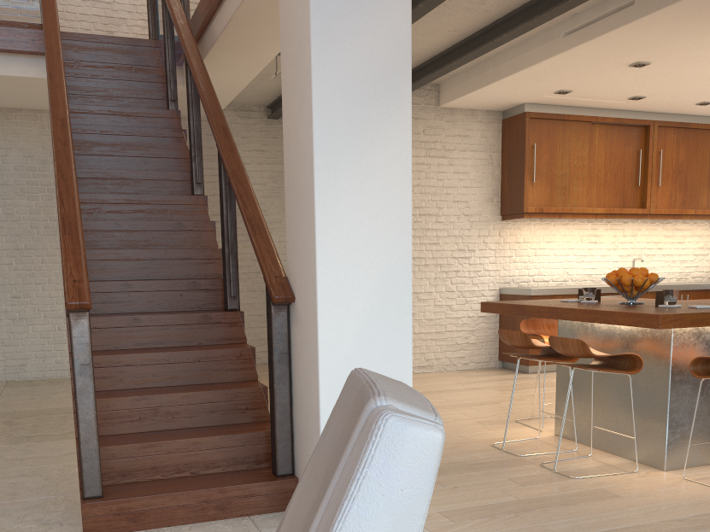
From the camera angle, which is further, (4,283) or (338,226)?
(4,283)

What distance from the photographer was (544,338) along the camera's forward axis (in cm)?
516

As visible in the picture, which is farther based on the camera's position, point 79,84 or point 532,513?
point 79,84

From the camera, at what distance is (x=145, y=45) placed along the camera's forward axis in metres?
7.15

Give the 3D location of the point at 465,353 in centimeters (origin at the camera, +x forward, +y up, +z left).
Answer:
(832, -97, -124)

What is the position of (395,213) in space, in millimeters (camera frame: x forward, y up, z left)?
(3312, 223, -174)

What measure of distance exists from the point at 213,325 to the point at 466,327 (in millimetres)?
4493

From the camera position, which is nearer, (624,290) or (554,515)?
(554,515)

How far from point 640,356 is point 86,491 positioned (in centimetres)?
294

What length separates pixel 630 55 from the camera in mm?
6386

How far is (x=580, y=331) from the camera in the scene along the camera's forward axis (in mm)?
4810

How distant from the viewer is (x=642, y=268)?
460 cm

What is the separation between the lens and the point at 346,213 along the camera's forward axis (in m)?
3.23

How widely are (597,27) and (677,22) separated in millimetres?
562

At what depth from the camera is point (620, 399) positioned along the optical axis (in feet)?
14.6

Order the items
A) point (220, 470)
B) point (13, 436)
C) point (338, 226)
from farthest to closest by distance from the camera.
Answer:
1. point (13, 436)
2. point (220, 470)
3. point (338, 226)

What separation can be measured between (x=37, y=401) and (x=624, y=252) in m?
6.74

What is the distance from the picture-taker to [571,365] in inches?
161

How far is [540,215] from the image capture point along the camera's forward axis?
815 centimetres

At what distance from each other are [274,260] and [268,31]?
2.67 m

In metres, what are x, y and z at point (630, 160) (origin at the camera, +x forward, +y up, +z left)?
(8.65, 1.15, -3.08)

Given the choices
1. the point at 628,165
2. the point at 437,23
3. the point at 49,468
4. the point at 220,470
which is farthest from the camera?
the point at 628,165

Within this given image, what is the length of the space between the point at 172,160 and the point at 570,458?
3578mm
